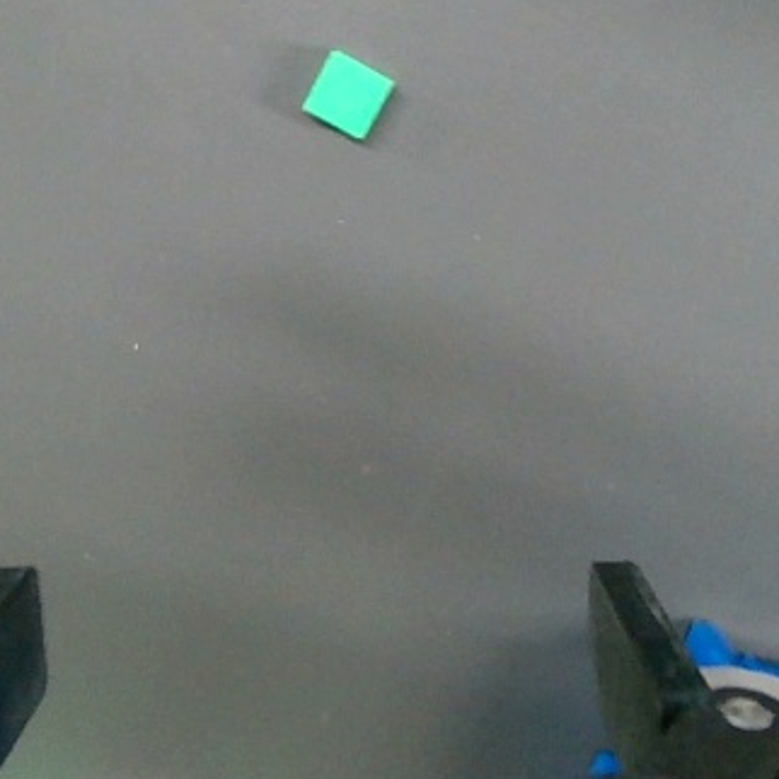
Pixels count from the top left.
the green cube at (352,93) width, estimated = 3.8 cm
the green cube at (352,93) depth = 51.3 cm
